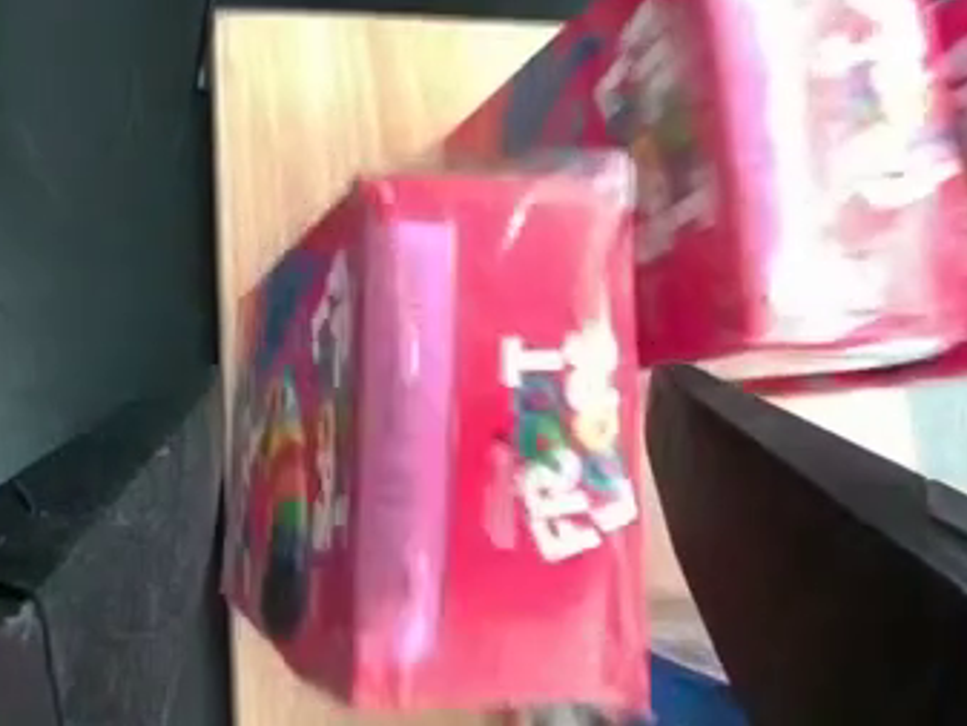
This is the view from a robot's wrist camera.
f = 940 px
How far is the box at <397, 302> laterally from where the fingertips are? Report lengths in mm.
7 millimeters left
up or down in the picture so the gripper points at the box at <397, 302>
up
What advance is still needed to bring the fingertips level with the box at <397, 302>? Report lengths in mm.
approximately 6 millimeters
